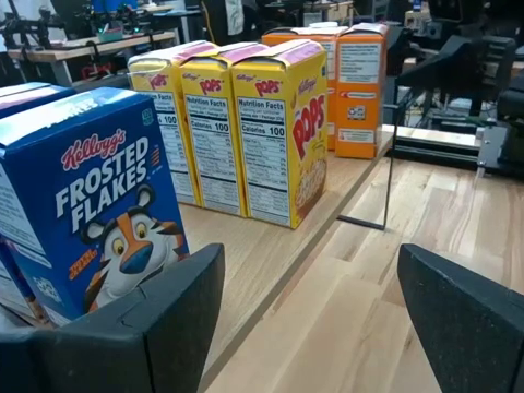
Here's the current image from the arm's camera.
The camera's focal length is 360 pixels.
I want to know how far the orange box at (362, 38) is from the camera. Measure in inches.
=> approximately 12.6 inches
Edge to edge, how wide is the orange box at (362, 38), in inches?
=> approximately 1.8 inches
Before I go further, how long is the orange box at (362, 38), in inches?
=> approximately 5.1 inches
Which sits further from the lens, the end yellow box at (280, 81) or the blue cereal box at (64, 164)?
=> the end yellow box
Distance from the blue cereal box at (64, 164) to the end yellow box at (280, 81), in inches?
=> approximately 5.2 inches
